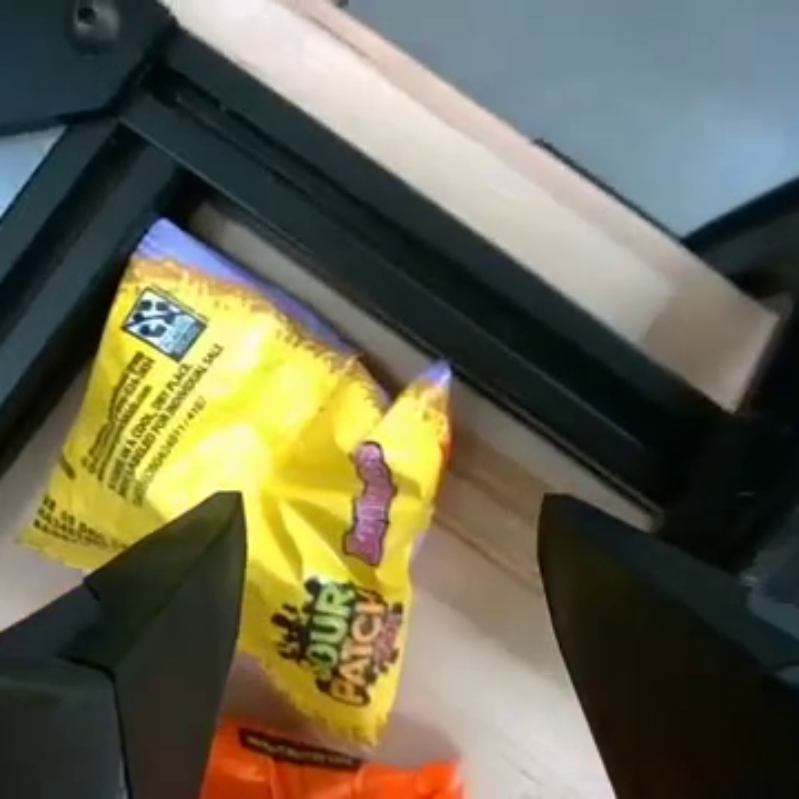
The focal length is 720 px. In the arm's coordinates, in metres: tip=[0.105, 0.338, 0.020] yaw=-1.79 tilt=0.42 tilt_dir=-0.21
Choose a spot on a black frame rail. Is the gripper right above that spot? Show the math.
Black frame rail: at (354, 265)
Where the gripper would land: (396, 525)
Gap right in the picture ≈ -0.007 m
Gap up in the picture ≈ 0.044 m
Picture right, in the arm's axes = (cos(yaw), sin(yaw)) = (cos(-1.79), sin(-1.79)) = (-0.217, -0.976)
Picture up, in the arm's axes = (-sin(yaw), cos(yaw)) = (0.976, -0.217)
Move = gap right × picture right + gap up × picture up = -0.007 × (-0.217, -0.976) + 0.044 × (0.976, -0.217) = (0.044, -0.003) m
Target = tip + move = (0.105, 0.338) + (0.044, -0.003) = (0.149, 0.335) m
Length of the move = √(0.044² + (-0.003)²) = 0.044 m
Lined up (within 0.02 m)? 0.044 ≥ 0.02, so no
